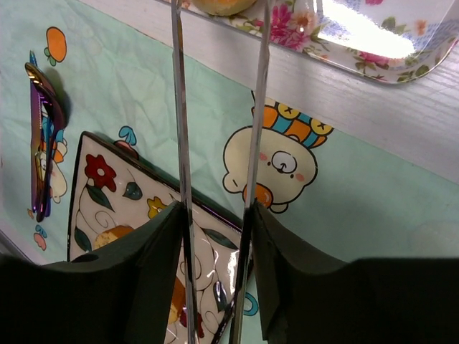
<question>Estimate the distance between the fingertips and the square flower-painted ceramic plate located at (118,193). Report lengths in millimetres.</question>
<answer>176</answer>
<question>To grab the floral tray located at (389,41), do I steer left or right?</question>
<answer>right</answer>
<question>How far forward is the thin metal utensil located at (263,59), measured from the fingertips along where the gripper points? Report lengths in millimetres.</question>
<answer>101</answer>
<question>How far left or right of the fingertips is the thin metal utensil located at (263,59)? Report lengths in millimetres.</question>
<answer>right 29</answer>
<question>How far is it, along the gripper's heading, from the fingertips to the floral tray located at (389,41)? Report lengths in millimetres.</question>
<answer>77</answer>
